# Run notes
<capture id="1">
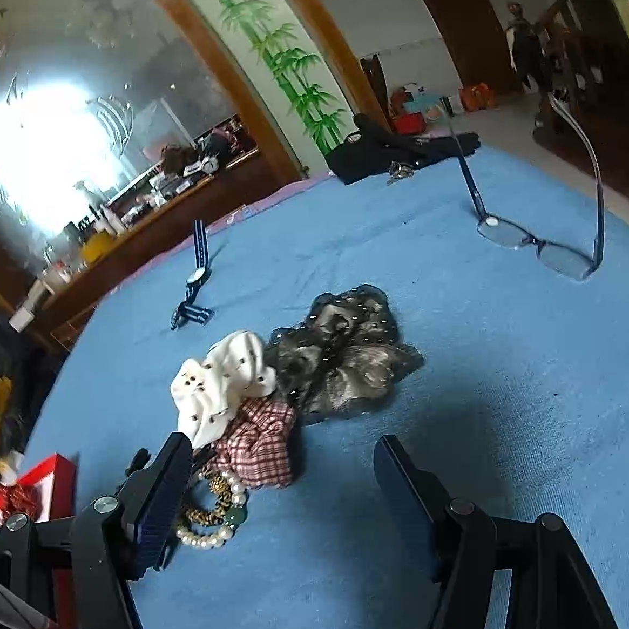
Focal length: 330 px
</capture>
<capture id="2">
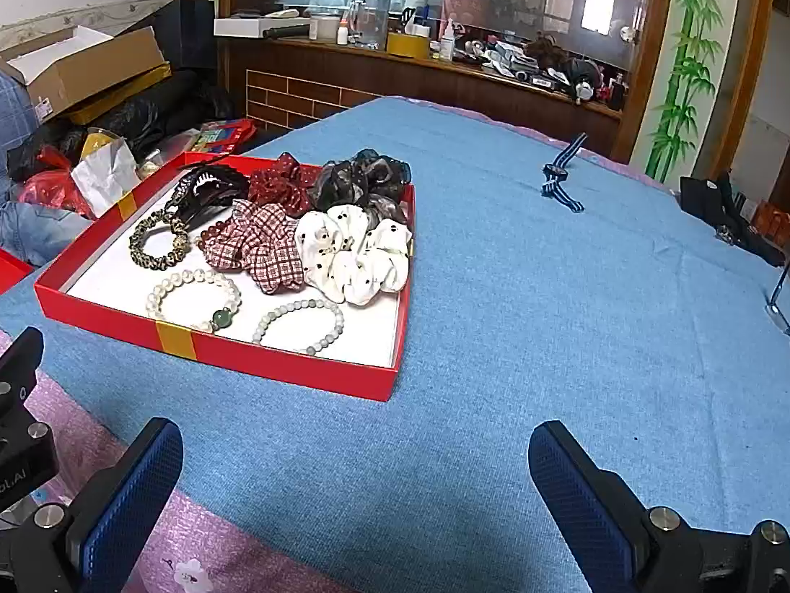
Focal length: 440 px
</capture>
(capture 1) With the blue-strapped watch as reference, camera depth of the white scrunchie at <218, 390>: closer.
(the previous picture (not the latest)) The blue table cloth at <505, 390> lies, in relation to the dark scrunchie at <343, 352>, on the right side of it in the image.
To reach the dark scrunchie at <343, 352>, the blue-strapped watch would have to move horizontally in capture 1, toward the right.
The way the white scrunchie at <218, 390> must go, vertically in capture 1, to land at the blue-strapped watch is up.
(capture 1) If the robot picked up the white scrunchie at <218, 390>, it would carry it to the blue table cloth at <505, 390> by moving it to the right in the frame.
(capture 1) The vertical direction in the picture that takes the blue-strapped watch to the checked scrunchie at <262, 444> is down.
